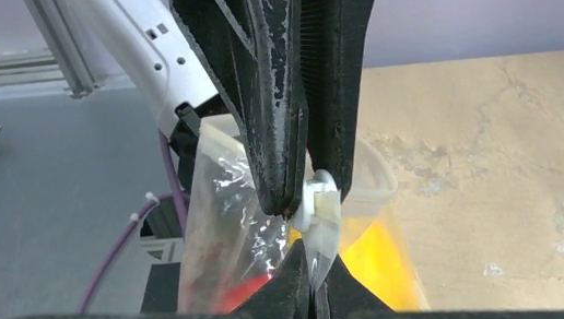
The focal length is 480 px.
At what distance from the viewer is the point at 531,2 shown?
0.61m

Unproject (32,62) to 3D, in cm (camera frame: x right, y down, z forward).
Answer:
(-42.9, -16.7, 85.1)

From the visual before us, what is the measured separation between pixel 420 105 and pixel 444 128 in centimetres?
5.1

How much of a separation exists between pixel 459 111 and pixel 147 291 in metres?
0.40

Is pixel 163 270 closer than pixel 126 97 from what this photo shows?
Yes

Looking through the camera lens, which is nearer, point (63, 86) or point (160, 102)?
point (160, 102)

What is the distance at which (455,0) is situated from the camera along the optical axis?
62.0 cm

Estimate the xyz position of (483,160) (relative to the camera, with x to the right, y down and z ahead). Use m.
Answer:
(0.219, 0.001, 0.498)

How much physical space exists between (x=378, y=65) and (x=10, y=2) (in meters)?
0.61

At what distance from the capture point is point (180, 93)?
0.37 m

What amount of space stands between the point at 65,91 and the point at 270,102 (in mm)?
686

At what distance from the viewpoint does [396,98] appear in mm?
598

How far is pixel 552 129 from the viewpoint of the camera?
0.52 metres

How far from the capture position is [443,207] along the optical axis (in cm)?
46.1

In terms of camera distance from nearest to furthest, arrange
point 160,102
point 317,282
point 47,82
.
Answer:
1. point 317,282
2. point 160,102
3. point 47,82

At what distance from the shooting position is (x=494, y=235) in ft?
1.41

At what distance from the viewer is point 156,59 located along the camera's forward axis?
376mm

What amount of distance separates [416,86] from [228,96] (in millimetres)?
520

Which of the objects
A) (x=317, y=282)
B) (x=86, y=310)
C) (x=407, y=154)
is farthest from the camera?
(x=407, y=154)

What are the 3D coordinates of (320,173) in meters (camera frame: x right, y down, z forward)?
(0.010, 0.003, 0.115)

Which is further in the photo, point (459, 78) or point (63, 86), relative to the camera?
point (63, 86)

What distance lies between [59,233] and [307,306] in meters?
0.48

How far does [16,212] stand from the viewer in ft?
1.77
